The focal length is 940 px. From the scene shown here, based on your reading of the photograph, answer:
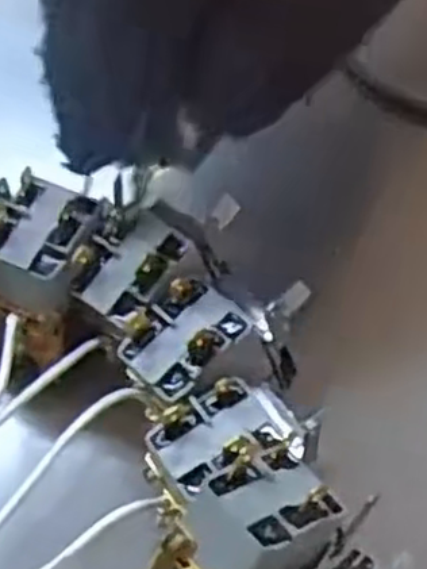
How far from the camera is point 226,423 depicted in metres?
0.23

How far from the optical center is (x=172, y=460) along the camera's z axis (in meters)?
0.22

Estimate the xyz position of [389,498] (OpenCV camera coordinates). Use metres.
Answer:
(0.086, 0.104, 0.452)

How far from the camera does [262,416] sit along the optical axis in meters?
0.23

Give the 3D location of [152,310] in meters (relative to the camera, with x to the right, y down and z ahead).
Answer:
(-0.016, 0.007, 0.237)

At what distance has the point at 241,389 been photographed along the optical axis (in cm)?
23.5

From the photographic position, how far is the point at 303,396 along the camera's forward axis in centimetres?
45.5

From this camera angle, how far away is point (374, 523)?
1.467 ft

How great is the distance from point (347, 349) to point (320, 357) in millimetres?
13

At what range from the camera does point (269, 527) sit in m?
0.20

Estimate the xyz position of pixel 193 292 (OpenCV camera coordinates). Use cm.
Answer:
(-0.5, 0.2, 23.8)

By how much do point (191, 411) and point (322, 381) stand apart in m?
0.24

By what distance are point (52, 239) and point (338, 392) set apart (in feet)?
0.81

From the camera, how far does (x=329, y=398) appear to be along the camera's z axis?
1.498 feet

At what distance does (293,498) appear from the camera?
0.20 m

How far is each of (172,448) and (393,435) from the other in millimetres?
255
